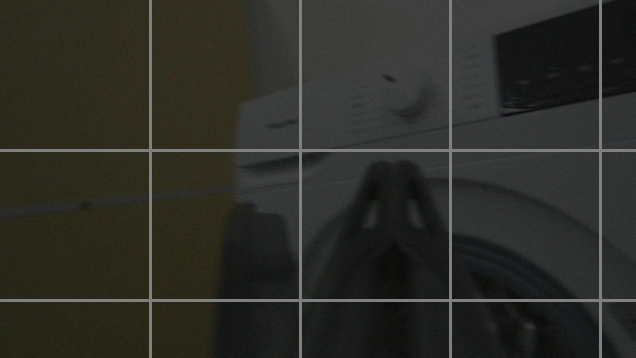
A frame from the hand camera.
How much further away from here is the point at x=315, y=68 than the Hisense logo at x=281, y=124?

54.6 cm

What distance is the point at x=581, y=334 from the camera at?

35.4 cm

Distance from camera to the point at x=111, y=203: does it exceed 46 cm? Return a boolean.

true

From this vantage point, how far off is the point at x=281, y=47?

120.7 cm

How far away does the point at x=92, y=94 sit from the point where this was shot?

100.1 cm

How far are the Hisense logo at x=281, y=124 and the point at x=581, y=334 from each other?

42.0 cm

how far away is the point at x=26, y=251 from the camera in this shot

91.6 cm

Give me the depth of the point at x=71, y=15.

97.8 cm

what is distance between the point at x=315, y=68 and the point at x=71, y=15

55.1 cm

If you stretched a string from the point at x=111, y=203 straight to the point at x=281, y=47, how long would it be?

58.1 cm

